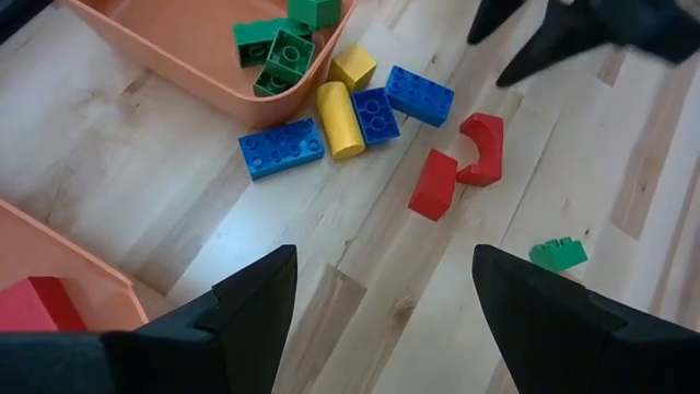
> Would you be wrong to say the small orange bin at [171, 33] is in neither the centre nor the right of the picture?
no
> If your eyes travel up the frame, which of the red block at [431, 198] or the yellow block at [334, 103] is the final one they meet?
the yellow block
